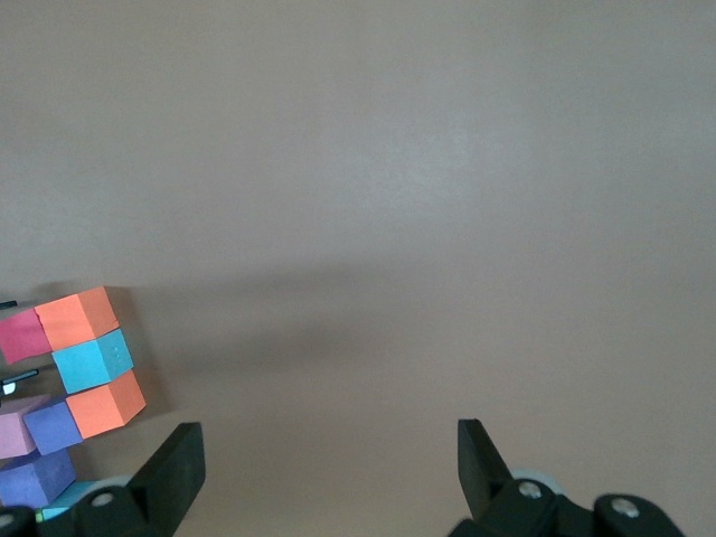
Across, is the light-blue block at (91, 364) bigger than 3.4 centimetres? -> yep
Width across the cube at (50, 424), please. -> 5.9 centimetres
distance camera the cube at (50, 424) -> 55.8 centimetres
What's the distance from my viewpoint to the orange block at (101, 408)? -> 55.6 centimetres
